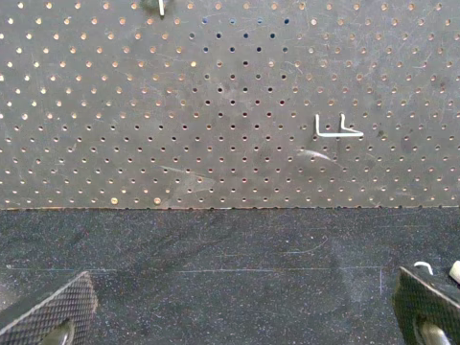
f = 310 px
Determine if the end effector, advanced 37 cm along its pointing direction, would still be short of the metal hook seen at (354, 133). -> Nope.
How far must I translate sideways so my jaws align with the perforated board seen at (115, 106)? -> Left: 14.1 cm.
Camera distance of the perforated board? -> Around 32.3 cm.
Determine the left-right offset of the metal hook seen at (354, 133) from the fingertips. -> Right: 11.1 cm.
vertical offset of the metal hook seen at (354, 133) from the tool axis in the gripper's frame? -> Down: 3.7 cm.
